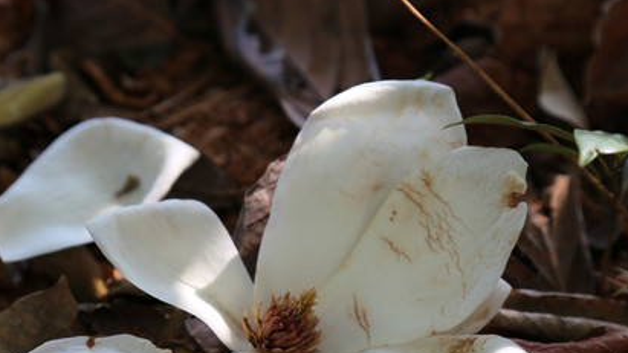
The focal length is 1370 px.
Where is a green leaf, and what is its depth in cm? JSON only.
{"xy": [517, 124], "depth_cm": 42.3}
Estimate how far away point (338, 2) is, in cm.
56.7
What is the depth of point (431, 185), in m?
0.423
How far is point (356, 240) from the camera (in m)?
0.436
